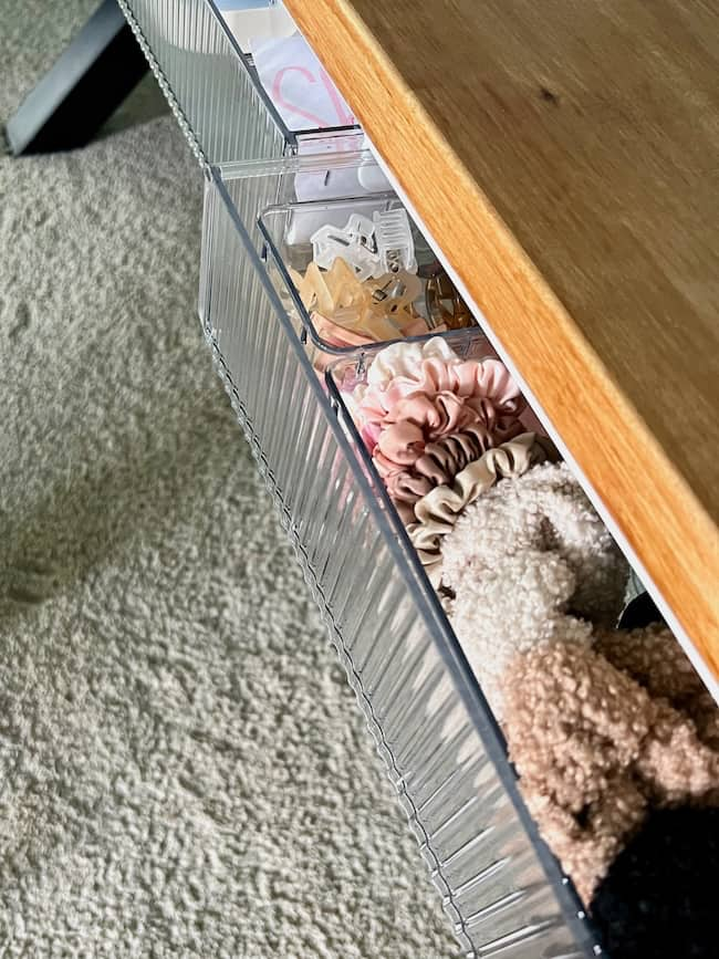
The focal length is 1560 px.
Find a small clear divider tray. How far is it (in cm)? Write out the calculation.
Pixel: (376, 289)
Endpoints: (261, 216), (471, 324)
Apparent size = √((471 - 261)² + (324 - 216)²) = 236 px
Real size ≈ 17.2 cm
Distance = focal length × real size / apparent size = 1560 × 17.2 / 236 = 113.7 cm
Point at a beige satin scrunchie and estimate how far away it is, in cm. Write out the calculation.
Pixel: (469, 490)
Endpoints: (414, 545), (535, 434)
Apparent size = √((535 - 414)² + (545 - 434)²) = 164 px
Real size ≈ 10.5 cm
Distance = focal length × real size / apparent size = 1560 × 10.5 / 164 = 99.9 cm
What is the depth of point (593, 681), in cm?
86.2
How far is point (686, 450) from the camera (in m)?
0.73
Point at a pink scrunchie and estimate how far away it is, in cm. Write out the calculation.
Pixel: (441, 382)
Endpoints: (357, 408), (514, 384)
Apparent size = √((514 - 357)² + (408 - 384)²) = 159 px
Real size ≈ 10.5 cm
Distance = focal length × real size / apparent size = 1560 × 10.5 / 159 = 103.0 cm
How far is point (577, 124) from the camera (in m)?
0.82
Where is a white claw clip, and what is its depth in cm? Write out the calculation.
Pixel: (347, 247)
Endpoints: (311, 237), (378, 257)
Apparent size = √((378 - 311)² + (257 - 237)²) = 70 px
Real size ≈ 5.1 cm
Distance = focal length × real size / apparent size = 1560 × 5.1 / 70 = 113.7 cm
